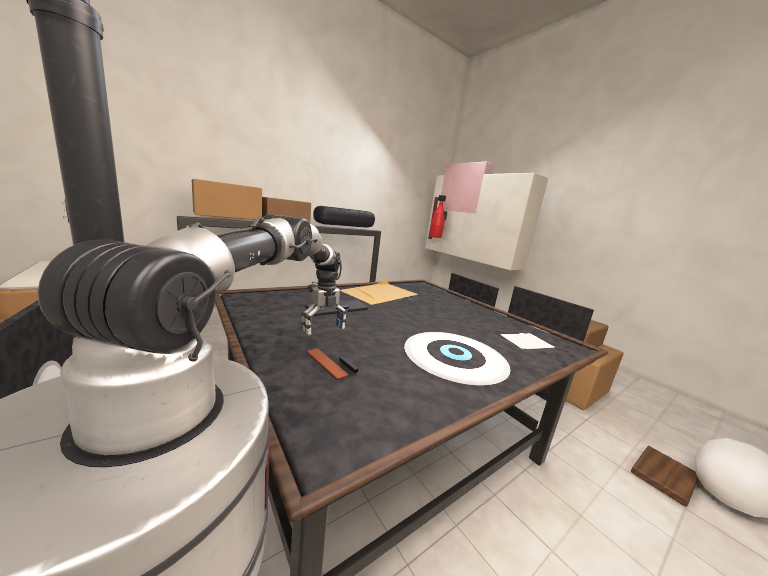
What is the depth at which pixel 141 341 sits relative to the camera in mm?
285

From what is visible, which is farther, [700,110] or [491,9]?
[491,9]

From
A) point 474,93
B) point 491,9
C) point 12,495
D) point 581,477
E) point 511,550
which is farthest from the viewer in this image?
point 474,93

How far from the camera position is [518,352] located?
1384 mm

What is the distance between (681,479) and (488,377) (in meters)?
1.67

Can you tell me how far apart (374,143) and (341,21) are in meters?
1.32

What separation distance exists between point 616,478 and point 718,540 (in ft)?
1.35

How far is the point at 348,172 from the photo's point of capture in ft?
12.72

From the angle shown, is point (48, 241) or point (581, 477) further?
point (48, 241)

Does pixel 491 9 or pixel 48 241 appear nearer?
pixel 48 241

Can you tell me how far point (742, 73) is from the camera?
2355 millimetres

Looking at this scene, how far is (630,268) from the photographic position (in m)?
3.01

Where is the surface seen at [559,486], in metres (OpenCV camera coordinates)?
(0.984, 1.113, 1.594)

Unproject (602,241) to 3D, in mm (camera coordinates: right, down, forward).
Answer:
(2457, -523, 3197)

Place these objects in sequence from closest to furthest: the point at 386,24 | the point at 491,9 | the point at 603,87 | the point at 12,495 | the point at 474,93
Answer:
1. the point at 12,495
2. the point at 603,87
3. the point at 491,9
4. the point at 386,24
5. the point at 474,93

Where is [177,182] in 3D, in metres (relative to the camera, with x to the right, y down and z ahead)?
(-2.091, -1.068, 2.878)

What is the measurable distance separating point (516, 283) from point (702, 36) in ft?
9.22

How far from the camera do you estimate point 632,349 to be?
303.7 centimetres

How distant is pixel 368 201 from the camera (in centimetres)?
417.8

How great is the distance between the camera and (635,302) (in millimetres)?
2995

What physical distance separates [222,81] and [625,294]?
4736 millimetres

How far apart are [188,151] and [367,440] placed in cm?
336.1

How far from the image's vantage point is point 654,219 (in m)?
2.84
